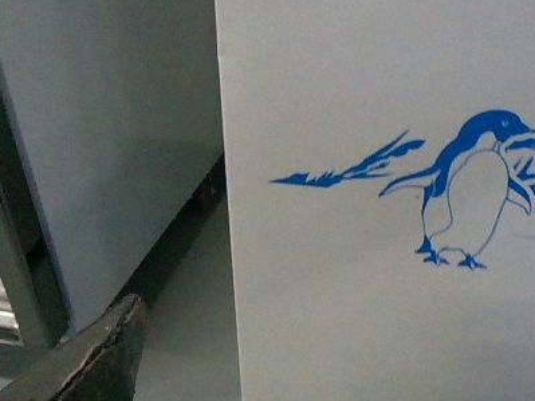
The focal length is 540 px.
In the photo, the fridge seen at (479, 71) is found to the right of the gripper.
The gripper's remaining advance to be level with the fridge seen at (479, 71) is 21 centimetres.
